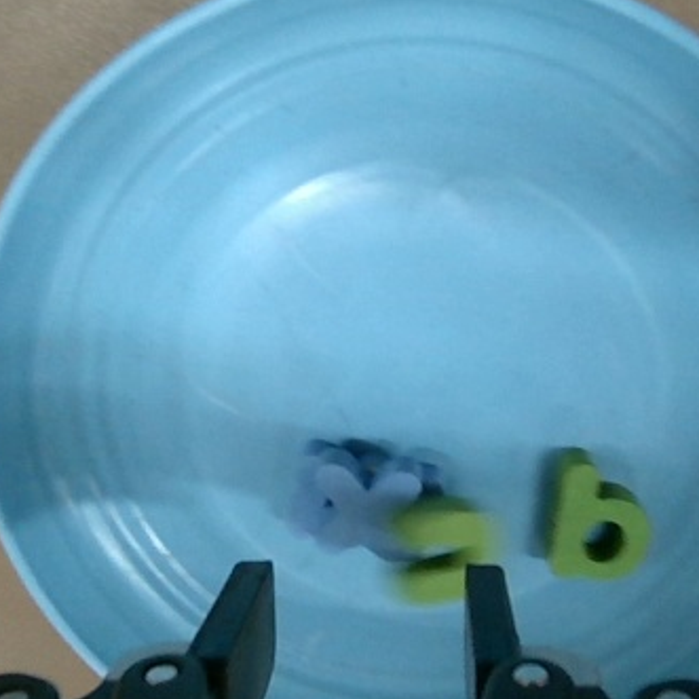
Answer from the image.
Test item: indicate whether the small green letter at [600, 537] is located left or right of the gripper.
right
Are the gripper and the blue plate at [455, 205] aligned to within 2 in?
No.
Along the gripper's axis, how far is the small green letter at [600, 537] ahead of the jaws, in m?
0.040
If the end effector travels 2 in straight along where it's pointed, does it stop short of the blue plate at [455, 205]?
No.
